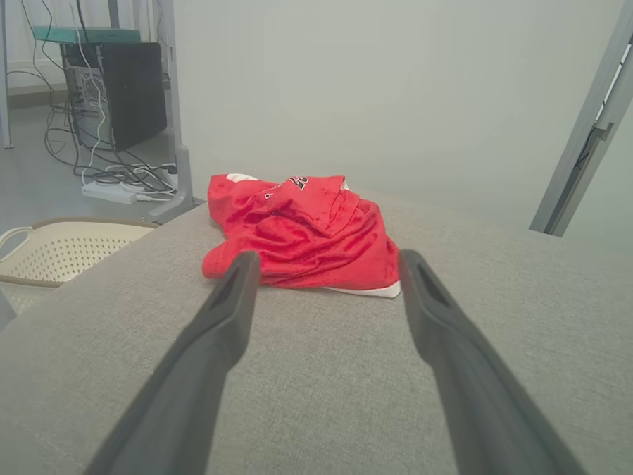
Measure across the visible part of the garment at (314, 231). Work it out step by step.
Actual size: about 19.2 cm
Opposite edges: (213, 222), (391, 239)
Size in pixels = sqrt((391 - 213)^2 + (239 - 222)^2) = 179 px
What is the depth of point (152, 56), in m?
1.628
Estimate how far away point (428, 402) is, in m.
0.223
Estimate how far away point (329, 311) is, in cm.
28.2
